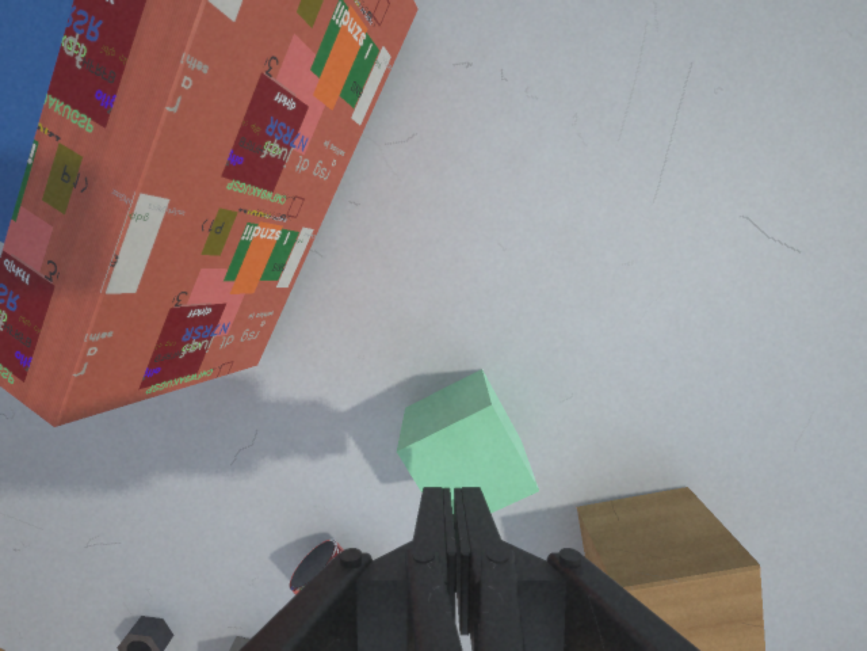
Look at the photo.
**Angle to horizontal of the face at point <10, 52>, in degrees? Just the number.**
0

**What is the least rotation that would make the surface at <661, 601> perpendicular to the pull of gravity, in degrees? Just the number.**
0

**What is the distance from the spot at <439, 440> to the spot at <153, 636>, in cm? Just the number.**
18.7

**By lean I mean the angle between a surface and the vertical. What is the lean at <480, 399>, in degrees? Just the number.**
0

